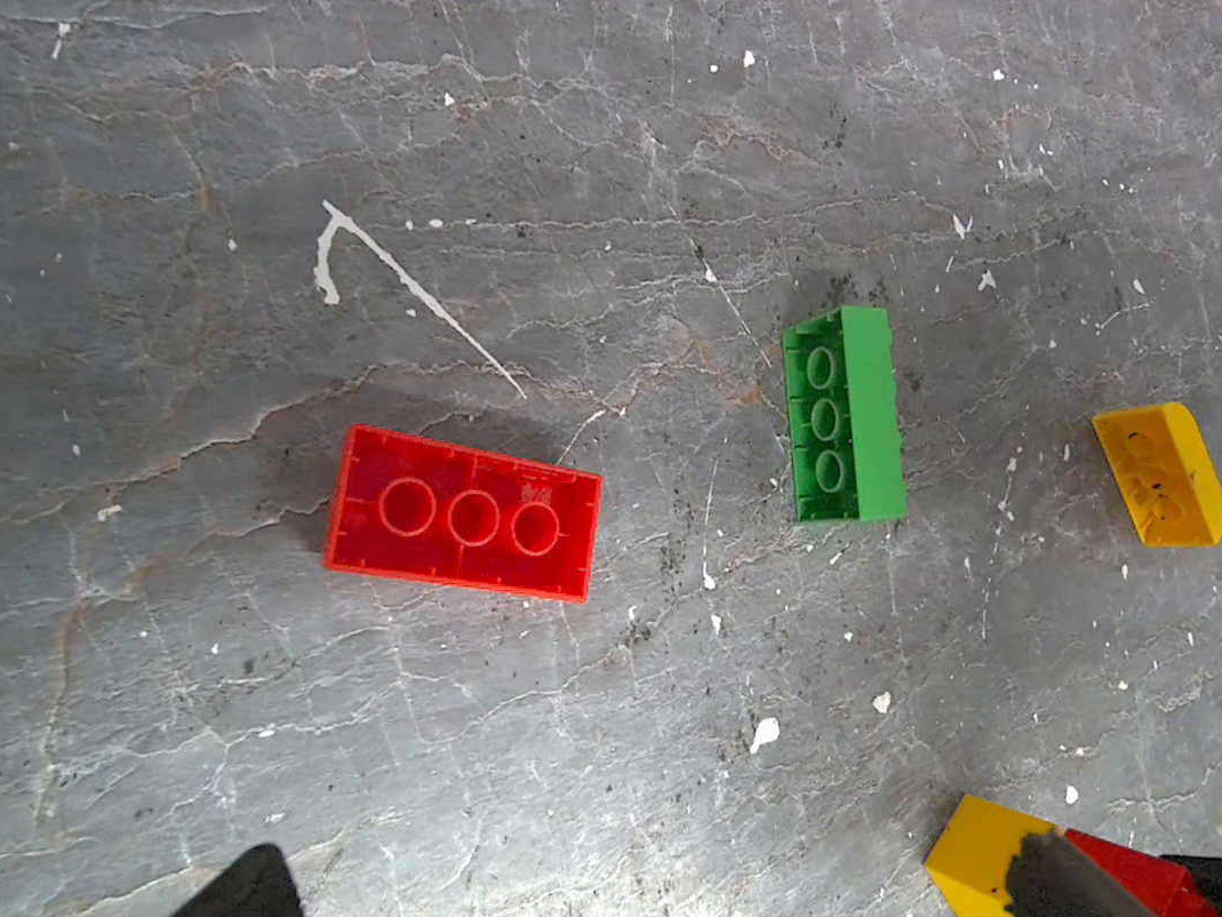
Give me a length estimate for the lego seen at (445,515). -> 6.3 cm or so.
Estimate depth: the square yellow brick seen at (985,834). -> Looks like 26.8 cm.
